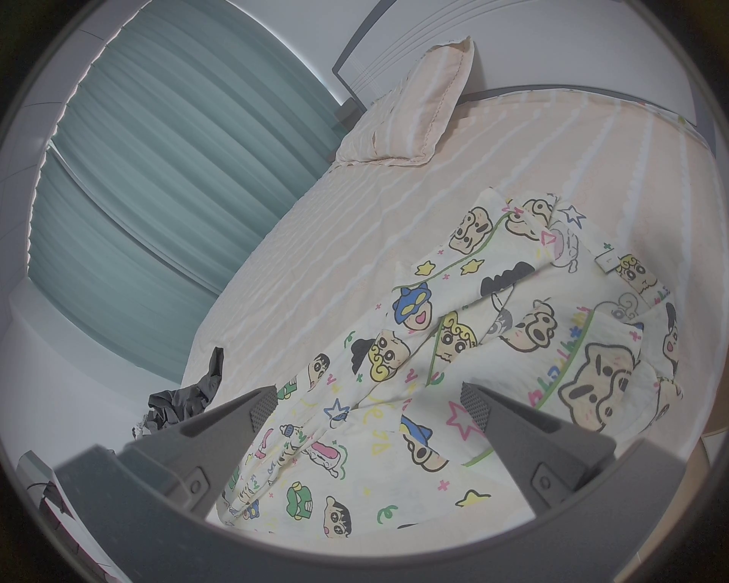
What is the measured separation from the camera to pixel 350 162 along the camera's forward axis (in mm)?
701

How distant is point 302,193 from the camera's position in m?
1.350

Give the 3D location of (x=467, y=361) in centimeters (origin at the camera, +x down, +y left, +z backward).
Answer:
(4.1, -6.1, -10.4)

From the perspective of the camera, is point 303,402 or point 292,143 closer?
point 303,402

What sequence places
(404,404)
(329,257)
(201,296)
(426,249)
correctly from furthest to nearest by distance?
(201,296)
(329,257)
(426,249)
(404,404)

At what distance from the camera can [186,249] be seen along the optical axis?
3.881ft

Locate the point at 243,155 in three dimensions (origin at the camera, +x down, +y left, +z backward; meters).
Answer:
(-0.938, 0.829, -1.049)

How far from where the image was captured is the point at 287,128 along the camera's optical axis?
1.078 meters

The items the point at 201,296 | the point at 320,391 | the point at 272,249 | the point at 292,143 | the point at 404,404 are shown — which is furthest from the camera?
the point at 201,296

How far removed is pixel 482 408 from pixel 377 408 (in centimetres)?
9.2

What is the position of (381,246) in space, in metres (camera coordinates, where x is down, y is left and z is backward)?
(-0.069, -0.026, -0.294)

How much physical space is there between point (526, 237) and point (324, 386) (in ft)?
0.800

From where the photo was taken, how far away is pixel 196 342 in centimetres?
105.2

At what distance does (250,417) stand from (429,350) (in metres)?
0.140

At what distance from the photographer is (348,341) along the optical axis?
0.225 m

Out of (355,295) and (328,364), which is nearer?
(328,364)

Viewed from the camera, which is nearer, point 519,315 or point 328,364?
point 519,315

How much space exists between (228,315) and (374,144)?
2.710ft

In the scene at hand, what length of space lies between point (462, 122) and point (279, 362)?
2.244 feet

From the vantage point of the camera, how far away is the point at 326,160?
1.313 metres

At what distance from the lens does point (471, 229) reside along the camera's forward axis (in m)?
0.178

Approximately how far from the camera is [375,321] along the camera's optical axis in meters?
0.215

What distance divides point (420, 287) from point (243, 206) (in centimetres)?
153.5
